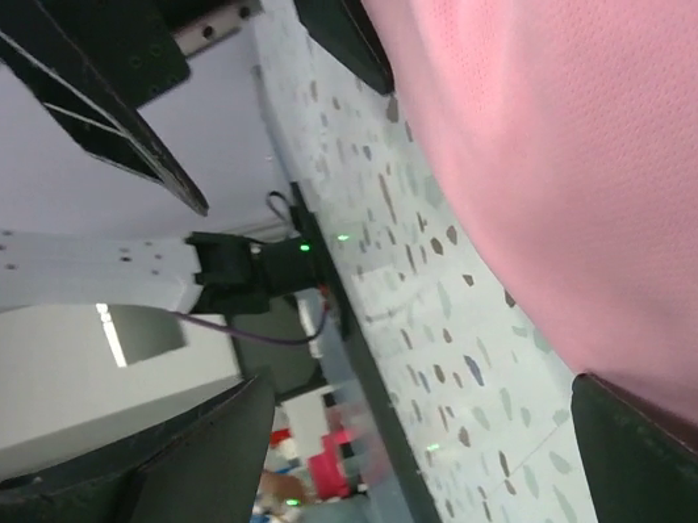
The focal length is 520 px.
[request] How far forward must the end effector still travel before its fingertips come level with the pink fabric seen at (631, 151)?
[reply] 0.009 meters
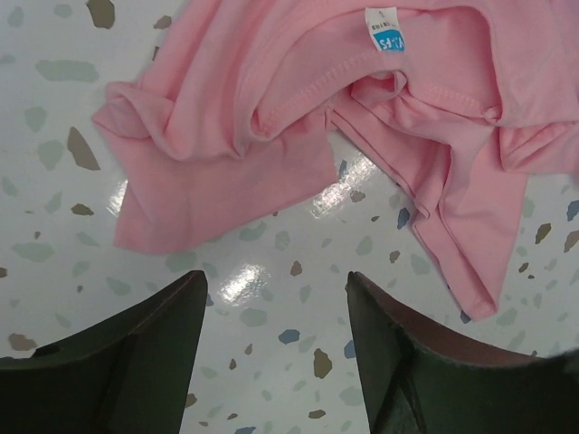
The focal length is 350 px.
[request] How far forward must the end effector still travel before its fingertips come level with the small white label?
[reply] 0.130 meters
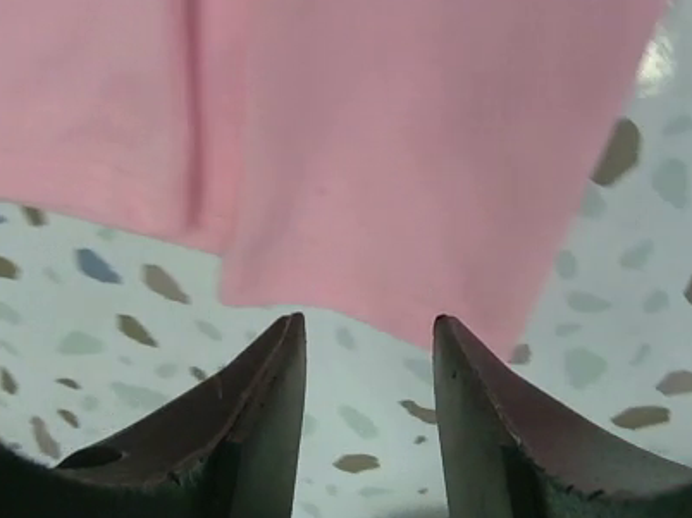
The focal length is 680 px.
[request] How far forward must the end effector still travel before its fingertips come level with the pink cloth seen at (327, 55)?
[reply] 0.081 meters
